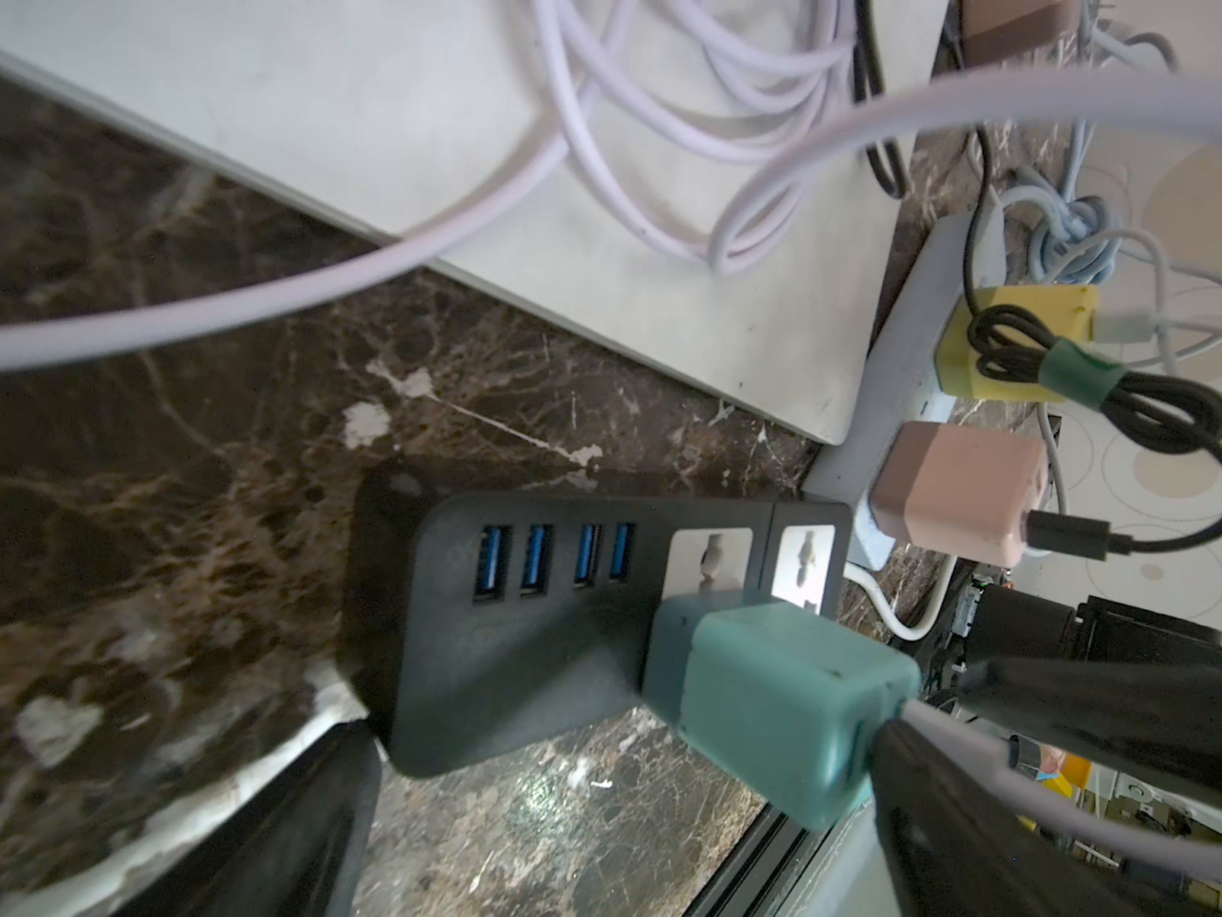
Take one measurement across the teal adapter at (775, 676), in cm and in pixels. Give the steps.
Actual span: about 3.8 cm
Endpoints: (731, 773), (807, 610)
Apparent span = sqrt((807 - 731)^2 + (773 - 610)^2) = 180 px
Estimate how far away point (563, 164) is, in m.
0.11
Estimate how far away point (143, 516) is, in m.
0.08
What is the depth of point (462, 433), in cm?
11.5
